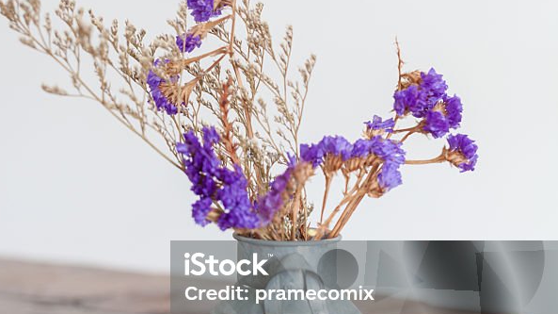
Tell me the distance between the camera and pixel (179, 51). (in m)
Answer: The depth of pixel (179, 51) is 0.657 m.
Could you work out the distance between the dried flower bouquet near (232, 104) and the purple dried flower near (215, 184), in m?
Answer: The direct distance between the dried flower bouquet near (232, 104) and the purple dried flower near (215, 184) works out to 0.057 m.
Say how far pixel (434, 115) is from pixel (179, 51). (in m)
Answer: The distance from pixel (434, 115) to pixel (179, 51) is 0.143 m.
From pixel (283, 294), how far is pixel (255, 290), in m?
Answer: Straight-line distance, pixel (283, 294) to pixel (255, 290): 0.017 m.
Need depth of the dried flower bouquet from the camera. (in m)
Answer: The dried flower bouquet sits 0.691 m from the camera.
